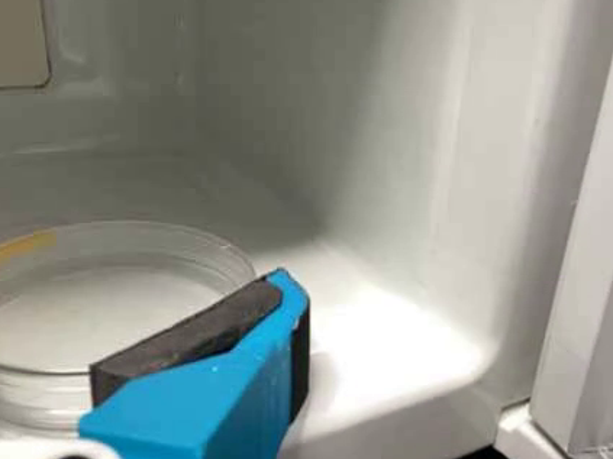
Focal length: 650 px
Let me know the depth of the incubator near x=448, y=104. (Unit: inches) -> 7.3in.
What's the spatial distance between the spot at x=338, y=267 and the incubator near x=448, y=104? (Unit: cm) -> 9.5cm.
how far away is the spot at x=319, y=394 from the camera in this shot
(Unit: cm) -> 18.8cm.
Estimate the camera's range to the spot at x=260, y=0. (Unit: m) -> 0.290m.
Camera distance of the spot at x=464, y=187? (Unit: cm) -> 18.7cm.
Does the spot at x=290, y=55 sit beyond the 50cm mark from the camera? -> No.
